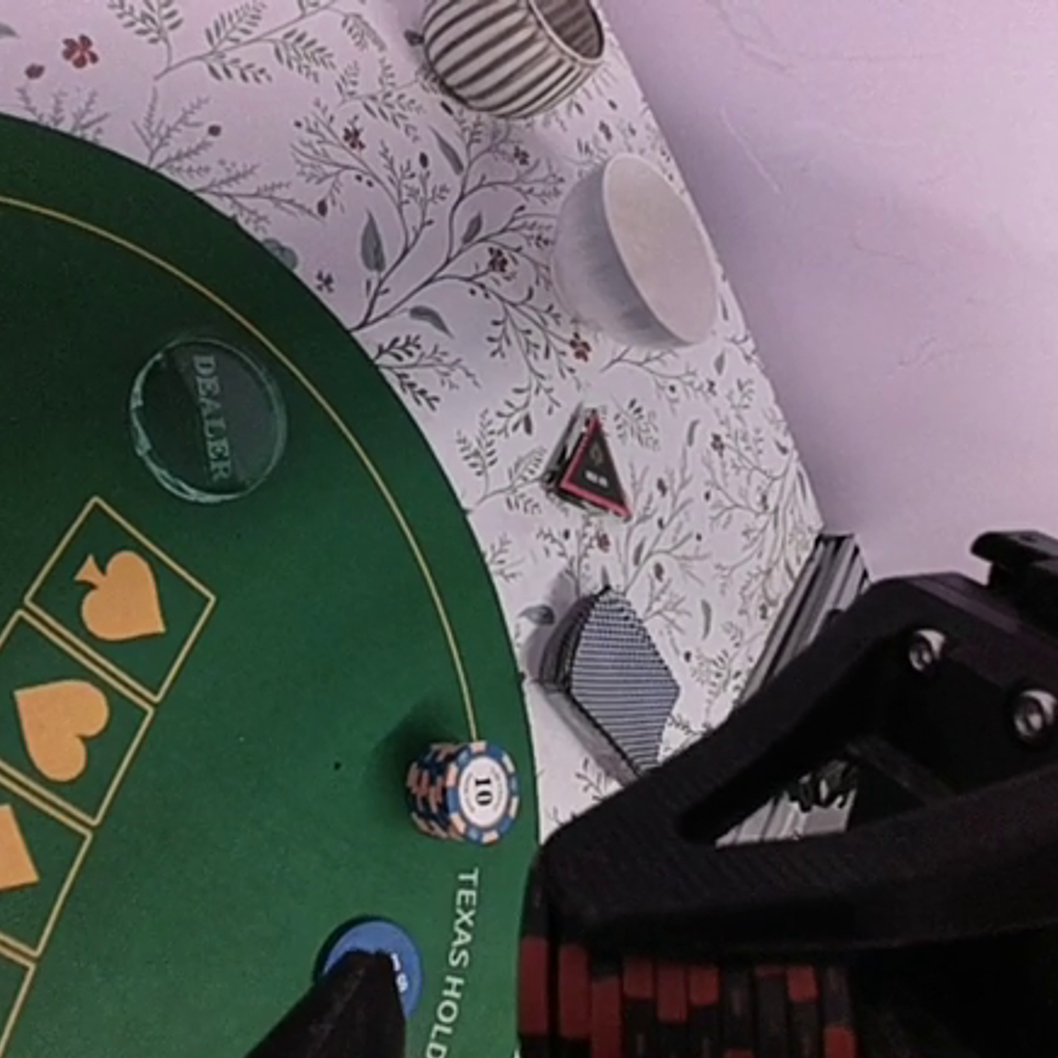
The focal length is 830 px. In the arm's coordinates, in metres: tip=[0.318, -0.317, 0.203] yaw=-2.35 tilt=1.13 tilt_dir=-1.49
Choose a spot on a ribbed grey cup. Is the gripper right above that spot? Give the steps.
Ribbed grey cup: pixel (510, 59)
Where the gripper would land: (607, 991)
Error right in the picture ≈ 0.106 m (measured parallel to the ground, though from here the point appears left of the landing spot)
Error up in the picture ≈ 0.390 m
Picture right, in the arm's axes = (cos(yaw), sin(yaw)) = (cos(-2.35), sin(-2.35)) = (-0.703, -0.711)
Picture up, in the arm's axes = (-sin(yaw), cos(yaw)) = (0.711, -0.703)
Move = error right * picture right + error up * picture up = 0.106 * (-0.703, -0.711) + 0.390 * (0.711, -0.703) = (0.203, -0.350) m
New position = tip + move = (0.318, -0.317) + (0.203, -0.350) = (0.521, -0.667) m
Distance to move = sqrt(0.203^2 + (-0.350)^2) = 0.405 m
Lined up (within 0.02 m)? 0.405 >= 0.02, so no
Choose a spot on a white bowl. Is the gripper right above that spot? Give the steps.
White bowl: pixel (636, 277)
Where the gripper would land: (607, 991)
Error right in the picture ≈ 0.220 m
Error up in the picture ≈ 0.309 m
Picture right, in the arm's axes = (cos(yaw), sin(yaw)) = (cos(-2.35), sin(-2.35)) = (-0.703, -0.711)
Picture up, in the arm's axes = (-sin(yaw), cos(yaw)) = (0.711, -0.703)
Move = error right * picture right + error up * picture up = 0.220 * (-0.703, -0.711) + 0.309 * (0.711, -0.703) = (0.065, -0.374) m
New position = tip + move = (0.318, -0.317) + (0.065, -0.374) = (0.383, -0.691) m
Distance to move = sqrt(0.065^2 + (-0.374)^2) = 0.380 m
Lined up (within 0.02 m)? 0.380 >= 0.02, so no
